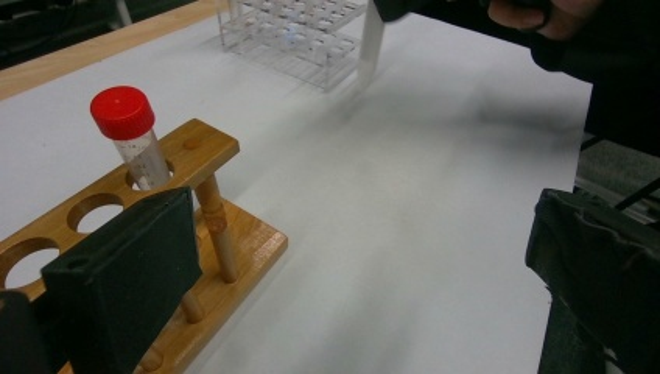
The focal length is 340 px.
How distant is the rack at (207, 148) from the spot at (329, 103)? Use a full sentence.
A straight line from the spot at (329, 103) to the rack at (207, 148) would be 8.2 in long.
How far is it from the spot at (455, 248) over to the spot at (417, 61)? Use a full sentence.
The spot at (455, 248) and the spot at (417, 61) sit about 11.3 in from each other.
How far is the spot at (343, 299) from me, looking through this camera? Use a full sentence.
From the lens, the spot at (343, 299) is about 8.8 in away.
I'm trying to figure out if the rack at (207, 148) or the spot at (400, 307) is closer to the camera. Which? Use a full sentence.
Looking at the rack at (207, 148) and the spot at (400, 307), the camera sits closer to the rack at (207, 148).
